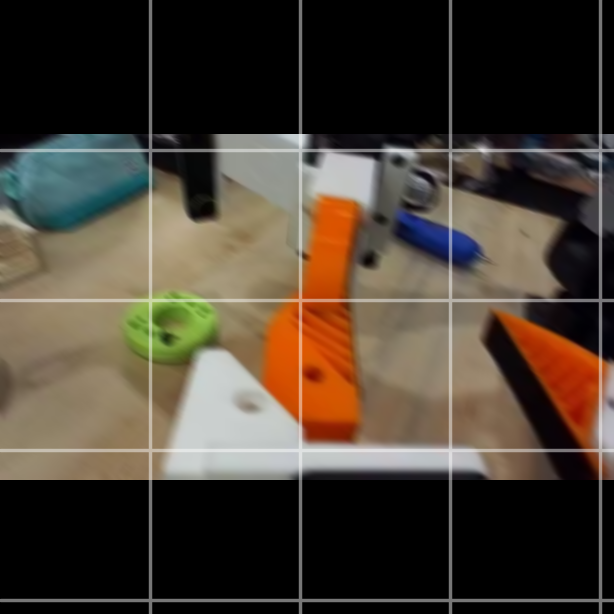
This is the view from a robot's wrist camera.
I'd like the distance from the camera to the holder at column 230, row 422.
approximately 9.9 centimetres
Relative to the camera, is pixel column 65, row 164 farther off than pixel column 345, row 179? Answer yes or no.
yes
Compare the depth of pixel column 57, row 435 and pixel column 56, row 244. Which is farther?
pixel column 56, row 244
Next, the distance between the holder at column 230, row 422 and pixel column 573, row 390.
approximately 10.7 centimetres
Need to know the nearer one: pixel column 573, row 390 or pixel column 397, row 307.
pixel column 573, row 390
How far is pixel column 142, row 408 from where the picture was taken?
approximately 32.7 centimetres
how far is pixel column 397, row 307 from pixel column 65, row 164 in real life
approximately 47.5 centimetres
